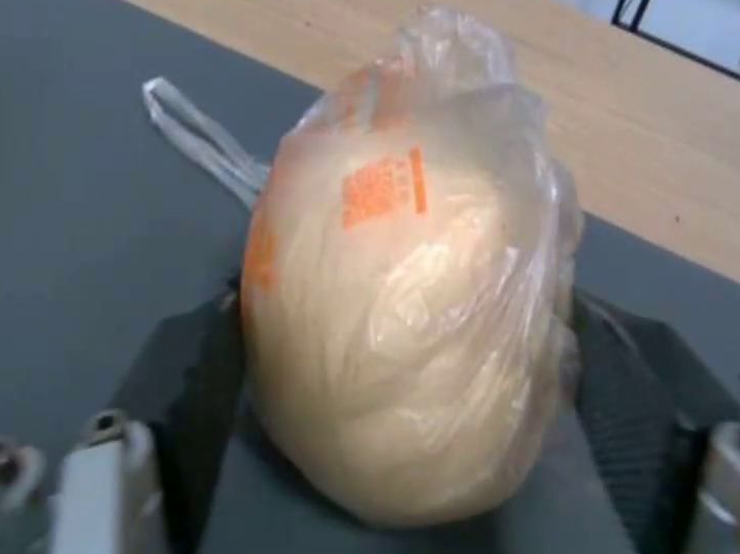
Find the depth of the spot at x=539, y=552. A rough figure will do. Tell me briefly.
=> 12 cm from the camera.
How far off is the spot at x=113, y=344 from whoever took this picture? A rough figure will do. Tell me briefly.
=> Looks like 12 cm.
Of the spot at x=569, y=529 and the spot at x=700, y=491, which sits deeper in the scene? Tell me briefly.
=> The spot at x=569, y=529, it's more distant.
